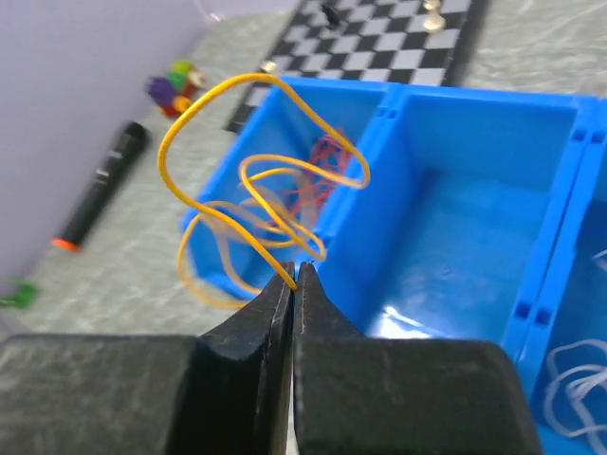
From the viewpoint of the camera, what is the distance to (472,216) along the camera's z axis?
1.220 ft

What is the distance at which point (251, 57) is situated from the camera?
67.7cm

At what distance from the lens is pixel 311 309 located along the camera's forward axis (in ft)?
0.311

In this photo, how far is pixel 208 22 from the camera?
843mm

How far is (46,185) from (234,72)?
38.6 centimetres

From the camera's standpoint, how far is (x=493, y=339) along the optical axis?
0.313 metres

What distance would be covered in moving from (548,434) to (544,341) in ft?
0.230

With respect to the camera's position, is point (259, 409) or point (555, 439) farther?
point (555, 439)

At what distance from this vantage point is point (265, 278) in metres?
0.430

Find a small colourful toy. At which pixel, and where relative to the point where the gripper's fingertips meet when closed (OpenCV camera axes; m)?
(175, 84), offset (-0.231, -0.266, 0.501)

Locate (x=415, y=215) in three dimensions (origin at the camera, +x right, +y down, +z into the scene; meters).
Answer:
(0.111, -0.011, 0.396)

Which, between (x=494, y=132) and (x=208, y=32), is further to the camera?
(x=208, y=32)

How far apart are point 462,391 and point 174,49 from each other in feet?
2.980

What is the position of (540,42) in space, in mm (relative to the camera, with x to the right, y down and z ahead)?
(279, -223, 448)

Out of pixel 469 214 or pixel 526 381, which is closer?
pixel 526 381

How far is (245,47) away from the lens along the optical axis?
27.69 inches

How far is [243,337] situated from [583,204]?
247mm

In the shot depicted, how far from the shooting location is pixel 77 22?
2.076 feet
